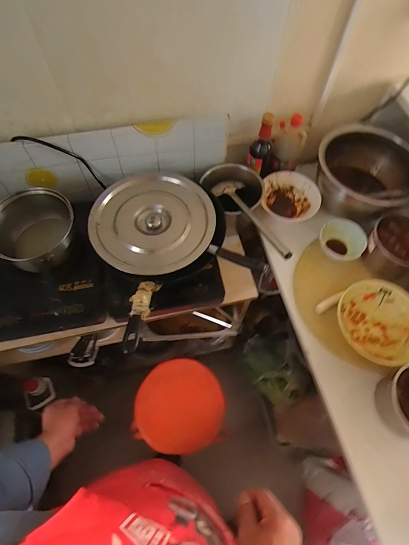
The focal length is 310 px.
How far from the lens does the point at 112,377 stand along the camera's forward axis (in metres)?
1.128

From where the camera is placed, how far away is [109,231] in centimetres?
71.2

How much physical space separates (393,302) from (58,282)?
2.541 ft

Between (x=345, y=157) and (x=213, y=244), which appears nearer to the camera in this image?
(x=213, y=244)

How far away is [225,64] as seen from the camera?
657 mm

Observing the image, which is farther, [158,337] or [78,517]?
[158,337]

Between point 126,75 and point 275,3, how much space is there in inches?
12.97

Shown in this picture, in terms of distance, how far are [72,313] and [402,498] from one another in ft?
2.699

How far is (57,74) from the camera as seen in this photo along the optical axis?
0.563m

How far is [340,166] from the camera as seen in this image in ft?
3.050

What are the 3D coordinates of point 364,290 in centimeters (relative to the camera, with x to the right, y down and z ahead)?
(37.6, 4.3, 72.1)

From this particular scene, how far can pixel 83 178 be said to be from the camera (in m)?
0.761

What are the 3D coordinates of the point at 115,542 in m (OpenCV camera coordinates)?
(-0.077, 0.232, 0.264)

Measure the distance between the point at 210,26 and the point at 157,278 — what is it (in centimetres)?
51.0

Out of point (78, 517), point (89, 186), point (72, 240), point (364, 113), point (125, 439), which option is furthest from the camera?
point (125, 439)

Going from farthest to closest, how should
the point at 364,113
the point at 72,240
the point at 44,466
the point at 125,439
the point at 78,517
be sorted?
the point at 125,439 > the point at 364,113 > the point at 72,240 > the point at 44,466 > the point at 78,517

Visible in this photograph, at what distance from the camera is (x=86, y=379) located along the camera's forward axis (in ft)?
3.594

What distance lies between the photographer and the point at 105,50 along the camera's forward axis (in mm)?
599

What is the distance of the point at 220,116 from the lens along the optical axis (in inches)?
28.43

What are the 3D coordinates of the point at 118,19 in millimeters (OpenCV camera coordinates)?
(-163, -482, 584)

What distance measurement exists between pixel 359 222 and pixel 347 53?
0.396 m

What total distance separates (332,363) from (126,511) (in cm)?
56.6

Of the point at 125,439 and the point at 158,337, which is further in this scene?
the point at 125,439
